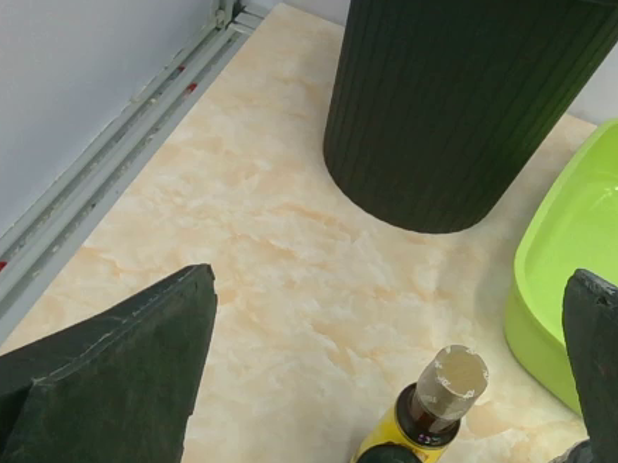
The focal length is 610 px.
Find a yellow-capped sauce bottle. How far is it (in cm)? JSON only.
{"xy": [420, 422], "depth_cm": 30.7}
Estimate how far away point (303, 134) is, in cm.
60.7
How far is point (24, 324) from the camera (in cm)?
39.9
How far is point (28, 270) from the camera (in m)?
0.465
